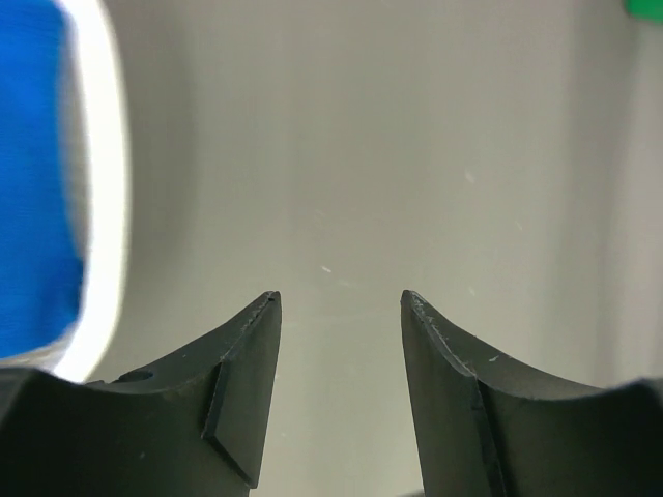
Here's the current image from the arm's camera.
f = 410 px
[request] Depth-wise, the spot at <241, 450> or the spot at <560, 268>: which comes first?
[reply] The spot at <241, 450>.
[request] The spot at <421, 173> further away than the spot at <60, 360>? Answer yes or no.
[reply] Yes.
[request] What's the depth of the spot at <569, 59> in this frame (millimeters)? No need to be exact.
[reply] 387 mm.
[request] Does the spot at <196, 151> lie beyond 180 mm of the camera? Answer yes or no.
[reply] Yes.
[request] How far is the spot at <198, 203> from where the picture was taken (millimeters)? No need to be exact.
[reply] 280 mm.
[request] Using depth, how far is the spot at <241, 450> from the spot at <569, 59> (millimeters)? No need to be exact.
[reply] 448 mm.
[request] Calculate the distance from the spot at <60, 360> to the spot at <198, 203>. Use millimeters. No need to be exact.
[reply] 128 mm.
